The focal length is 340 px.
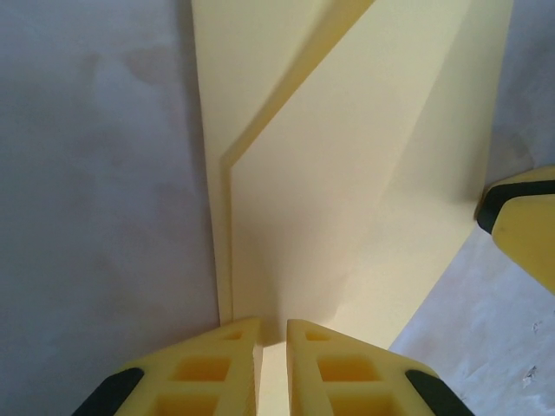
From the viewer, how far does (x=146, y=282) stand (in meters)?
0.08

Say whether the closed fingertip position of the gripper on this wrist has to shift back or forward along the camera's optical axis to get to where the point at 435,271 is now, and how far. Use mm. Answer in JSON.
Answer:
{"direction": "forward", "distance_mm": 28}

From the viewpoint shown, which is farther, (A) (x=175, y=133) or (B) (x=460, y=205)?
(B) (x=460, y=205)

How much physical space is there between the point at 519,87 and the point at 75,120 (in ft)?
0.43

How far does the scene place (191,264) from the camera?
0.08 meters

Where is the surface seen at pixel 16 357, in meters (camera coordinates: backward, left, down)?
(-0.069, 0.052, 0.030)

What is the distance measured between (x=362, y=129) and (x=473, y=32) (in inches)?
1.76

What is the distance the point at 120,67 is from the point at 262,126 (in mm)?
30

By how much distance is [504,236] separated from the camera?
0.10m

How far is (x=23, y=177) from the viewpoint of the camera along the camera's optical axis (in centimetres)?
6.0

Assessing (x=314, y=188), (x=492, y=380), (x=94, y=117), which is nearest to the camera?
(x=94, y=117)

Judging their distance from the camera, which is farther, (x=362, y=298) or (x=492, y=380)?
(x=492, y=380)

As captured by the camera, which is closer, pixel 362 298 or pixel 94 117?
pixel 94 117

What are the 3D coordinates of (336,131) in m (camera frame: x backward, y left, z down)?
(-0.085, -0.016, -0.020)

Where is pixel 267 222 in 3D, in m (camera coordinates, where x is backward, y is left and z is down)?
(-0.084, 0.001, 0.003)

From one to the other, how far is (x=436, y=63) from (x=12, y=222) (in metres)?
0.11

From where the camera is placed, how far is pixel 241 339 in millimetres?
77

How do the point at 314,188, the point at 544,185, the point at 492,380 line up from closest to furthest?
the point at 314,188
the point at 544,185
the point at 492,380

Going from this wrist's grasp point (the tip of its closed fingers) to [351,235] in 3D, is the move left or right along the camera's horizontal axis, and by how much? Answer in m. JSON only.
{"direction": "right", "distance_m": 0.022}

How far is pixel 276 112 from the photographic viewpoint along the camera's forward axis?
0.08 metres

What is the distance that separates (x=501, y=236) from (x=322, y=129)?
0.07 metres

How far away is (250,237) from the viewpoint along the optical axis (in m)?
0.08

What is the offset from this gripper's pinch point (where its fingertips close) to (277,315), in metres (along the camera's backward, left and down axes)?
(-0.001, -0.001, -0.005)

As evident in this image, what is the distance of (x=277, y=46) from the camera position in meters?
0.07

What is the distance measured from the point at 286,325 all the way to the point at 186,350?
3.4cm

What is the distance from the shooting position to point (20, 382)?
0.232 ft

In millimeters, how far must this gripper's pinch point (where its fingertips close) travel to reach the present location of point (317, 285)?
18
